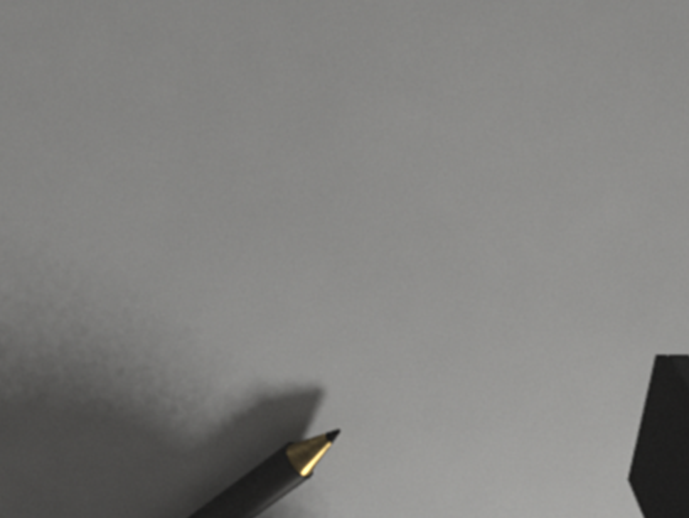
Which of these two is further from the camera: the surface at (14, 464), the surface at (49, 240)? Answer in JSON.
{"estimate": "surface at (14, 464)"}
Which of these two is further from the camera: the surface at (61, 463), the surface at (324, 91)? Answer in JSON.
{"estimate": "surface at (61, 463)"}
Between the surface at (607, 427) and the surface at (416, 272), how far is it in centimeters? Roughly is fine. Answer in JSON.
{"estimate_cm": 6}
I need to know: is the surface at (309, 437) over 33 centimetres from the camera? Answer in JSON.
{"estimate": false}
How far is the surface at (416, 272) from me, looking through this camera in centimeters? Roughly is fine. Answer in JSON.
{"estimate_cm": 17}
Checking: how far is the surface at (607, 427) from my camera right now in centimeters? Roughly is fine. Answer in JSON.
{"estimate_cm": 19}
